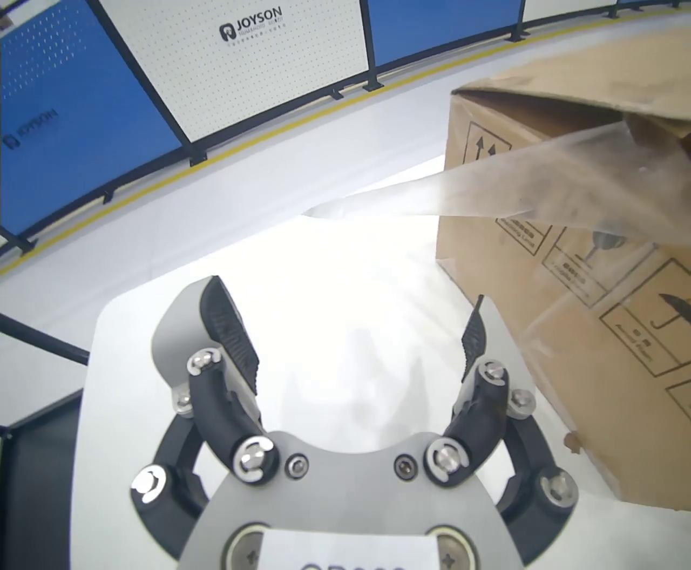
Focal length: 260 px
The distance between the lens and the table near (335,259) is 31 cm.
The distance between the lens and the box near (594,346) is 13 cm.
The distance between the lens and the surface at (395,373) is 22 cm.
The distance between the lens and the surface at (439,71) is 199 cm.
